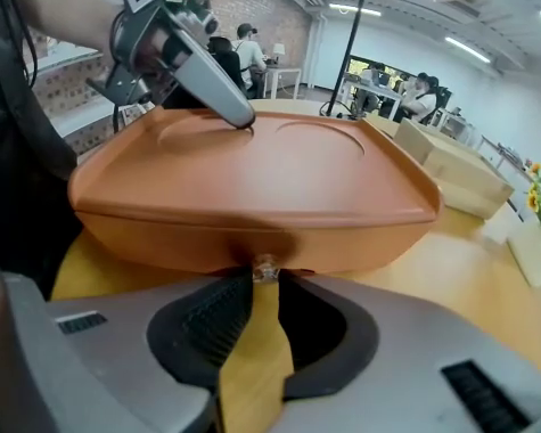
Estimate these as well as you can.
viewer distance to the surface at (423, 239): 18.9 cm
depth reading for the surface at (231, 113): 13.7 cm
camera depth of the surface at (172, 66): 9.6 cm
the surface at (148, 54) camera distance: 8.4 cm
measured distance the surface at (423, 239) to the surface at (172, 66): 33.9 cm
